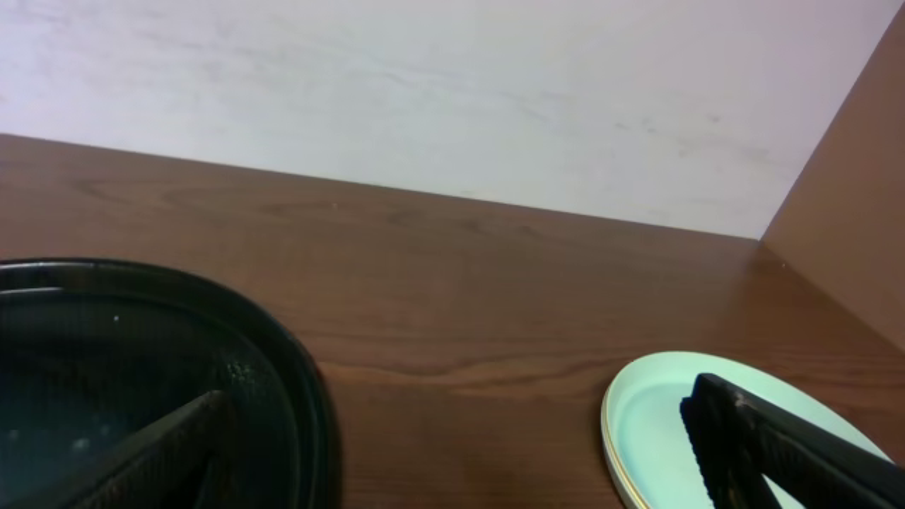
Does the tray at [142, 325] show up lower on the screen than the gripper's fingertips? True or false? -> False.
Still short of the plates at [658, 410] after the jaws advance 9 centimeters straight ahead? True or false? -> True
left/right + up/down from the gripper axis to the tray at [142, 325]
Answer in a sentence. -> To center the tray at [142, 325] on the tool axis, the gripper moves 21.4 centimeters to the left and 10.6 centimeters down.
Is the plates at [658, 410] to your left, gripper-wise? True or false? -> False
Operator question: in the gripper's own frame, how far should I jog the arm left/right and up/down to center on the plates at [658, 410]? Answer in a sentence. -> To center the plates at [658, 410] on the tool axis, the gripper moves 15.1 centimeters to the right and 17.0 centimeters down.
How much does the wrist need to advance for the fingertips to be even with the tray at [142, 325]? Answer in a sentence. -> The forward offset of the tray at [142, 325] from the gripper's fingertips along the gripper's axis is 19.3 centimeters.
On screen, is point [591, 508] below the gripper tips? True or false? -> True.
